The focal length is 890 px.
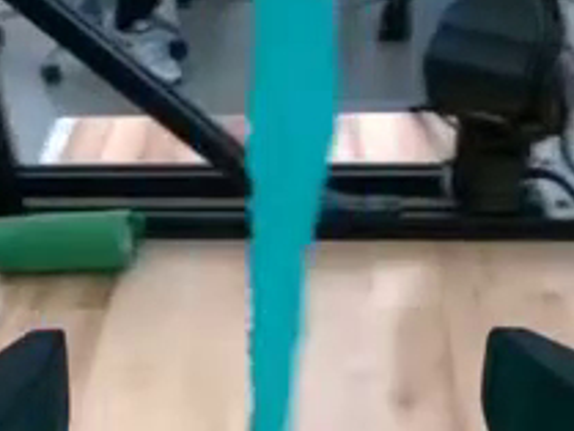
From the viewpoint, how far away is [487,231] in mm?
647

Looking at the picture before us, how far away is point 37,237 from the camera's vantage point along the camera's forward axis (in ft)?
2.005

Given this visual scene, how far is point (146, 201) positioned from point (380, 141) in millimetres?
210

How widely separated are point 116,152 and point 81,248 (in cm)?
16.3

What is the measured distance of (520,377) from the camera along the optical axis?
0.103 metres

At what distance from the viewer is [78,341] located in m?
0.566

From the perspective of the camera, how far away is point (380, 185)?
2.245ft

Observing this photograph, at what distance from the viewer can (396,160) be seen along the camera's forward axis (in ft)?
2.293

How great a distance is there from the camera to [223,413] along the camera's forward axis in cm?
51.7

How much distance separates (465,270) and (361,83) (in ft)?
6.807

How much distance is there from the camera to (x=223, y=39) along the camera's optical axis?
9.649 feet

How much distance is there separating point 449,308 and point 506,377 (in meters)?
0.491

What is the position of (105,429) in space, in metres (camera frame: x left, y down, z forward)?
(0.106, 0.124, 0.505)

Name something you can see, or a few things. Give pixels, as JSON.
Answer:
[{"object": "bandage", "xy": [281, 152]}]

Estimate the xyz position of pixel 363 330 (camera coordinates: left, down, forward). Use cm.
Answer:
(-4.7, 7.4, 57.4)
